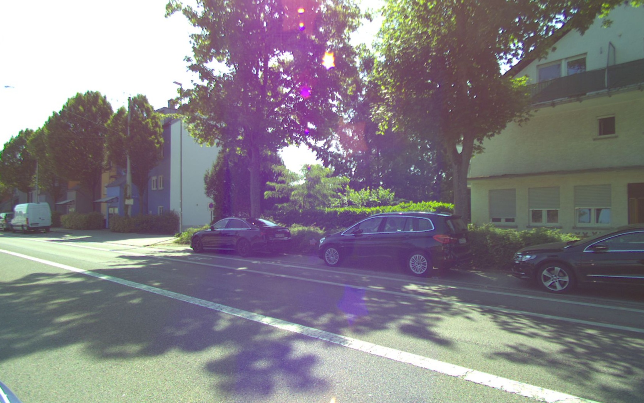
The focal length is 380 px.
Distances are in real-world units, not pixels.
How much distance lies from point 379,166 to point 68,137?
93.4 ft

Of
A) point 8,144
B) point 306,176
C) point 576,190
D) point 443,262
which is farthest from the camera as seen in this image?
point 8,144

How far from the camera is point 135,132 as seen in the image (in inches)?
1168

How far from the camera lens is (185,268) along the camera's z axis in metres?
10.5

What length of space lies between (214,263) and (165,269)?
210cm

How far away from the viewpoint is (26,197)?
60.1 meters

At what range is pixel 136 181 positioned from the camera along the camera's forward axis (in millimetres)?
31116

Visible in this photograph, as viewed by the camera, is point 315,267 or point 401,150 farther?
point 401,150

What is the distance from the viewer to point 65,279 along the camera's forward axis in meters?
8.56

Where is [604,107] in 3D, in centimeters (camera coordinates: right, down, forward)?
(1138, -370, 1600)

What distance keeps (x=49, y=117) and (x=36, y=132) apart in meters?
11.8

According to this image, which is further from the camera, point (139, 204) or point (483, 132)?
point (139, 204)

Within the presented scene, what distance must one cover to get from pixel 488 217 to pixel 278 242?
36.6ft

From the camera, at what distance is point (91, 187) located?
1492 inches

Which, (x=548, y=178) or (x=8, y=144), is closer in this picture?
(x=548, y=178)

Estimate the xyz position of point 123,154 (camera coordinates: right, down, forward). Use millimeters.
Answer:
(-16448, -3757, 31128)

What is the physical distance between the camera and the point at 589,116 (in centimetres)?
1635

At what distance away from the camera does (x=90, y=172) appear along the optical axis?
35.9 meters

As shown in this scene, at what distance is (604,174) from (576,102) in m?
3.03

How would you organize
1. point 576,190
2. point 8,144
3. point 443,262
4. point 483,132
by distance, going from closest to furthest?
point 443,262 < point 483,132 < point 576,190 < point 8,144

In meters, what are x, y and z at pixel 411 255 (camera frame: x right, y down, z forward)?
(2.31, 1.36, 10.08)

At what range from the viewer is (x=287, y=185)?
2296 cm

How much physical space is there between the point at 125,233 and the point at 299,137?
18.4 metres
